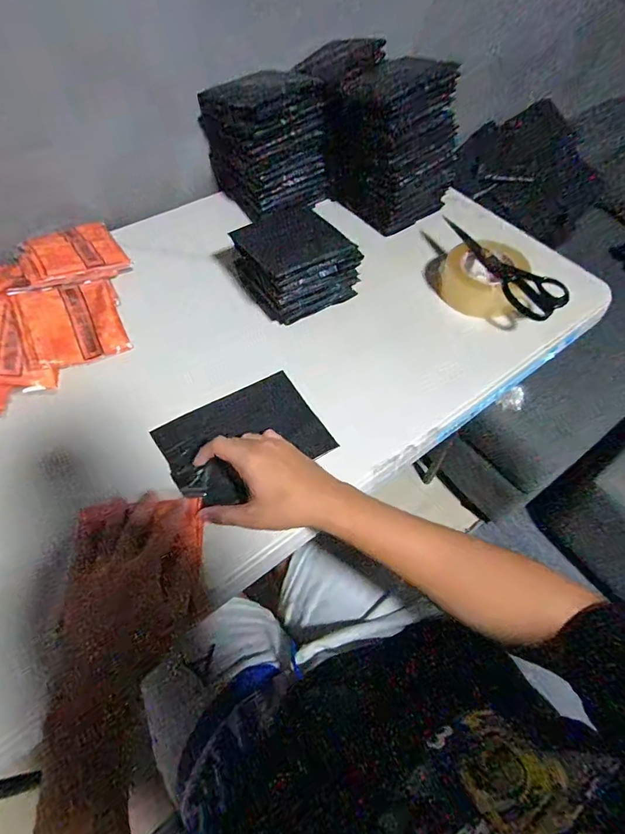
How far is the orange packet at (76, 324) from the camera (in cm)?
59.9
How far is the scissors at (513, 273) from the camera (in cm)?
64.4
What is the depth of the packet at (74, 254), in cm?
66.0
